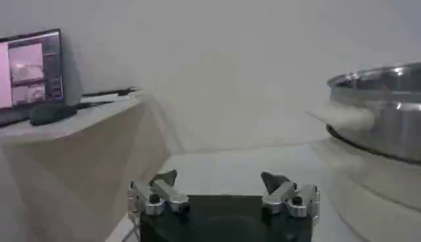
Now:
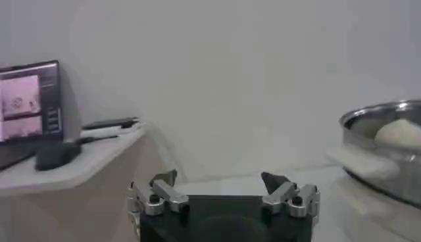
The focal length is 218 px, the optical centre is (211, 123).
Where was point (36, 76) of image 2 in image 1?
[40, 44]
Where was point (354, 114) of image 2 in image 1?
[347, 77]
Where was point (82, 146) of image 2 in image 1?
[79, 110]
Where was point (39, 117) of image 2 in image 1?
[43, 84]
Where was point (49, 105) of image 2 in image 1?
[52, 73]
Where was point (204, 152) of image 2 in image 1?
[200, 123]
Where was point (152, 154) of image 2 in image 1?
[150, 124]
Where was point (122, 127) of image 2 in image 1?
[118, 95]
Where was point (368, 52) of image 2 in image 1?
[374, 19]
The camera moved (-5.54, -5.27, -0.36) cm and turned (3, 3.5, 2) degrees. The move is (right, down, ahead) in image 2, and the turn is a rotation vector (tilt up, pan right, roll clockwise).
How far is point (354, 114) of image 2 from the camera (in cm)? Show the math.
Match in image 1: (347, 77)
Lens distortion: small
Without the rotation = (347, 77) rotated by (-3, -3.5, -2) degrees = (327, 86)
Disparity in y = 86 − 114 = -28 px
Pixels from centre = 86 − 123 = -37 px
Depth = (focal length × move down − pixels from centre × move ahead) / disparity = (218 × (-5.27) − (-37) × (-0.36)) / (-28) = (-1148.86 − 13.32) / (-28) = -1162.18 / (-28) = 41.5 cm
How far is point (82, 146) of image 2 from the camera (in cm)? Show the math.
Match in image 1: (79, 110)
Lens distortion: small
Without the rotation = (79, 110) rotated by (-3, -3.5, -2) degrees = (60, 126)
Disparity in x = 60 − 82 = -22 px
Pixels from centre = 60 − 211 = -151 px
Depth = (focal length × move right − pixels from centre × move ahead) / disparity = (218 × (-5.54) − (-151) × (-0.36)) / (-22) = (-1207.72 − 54.36) / (-22) = -1262.08 / (-22) = 57.4 cm
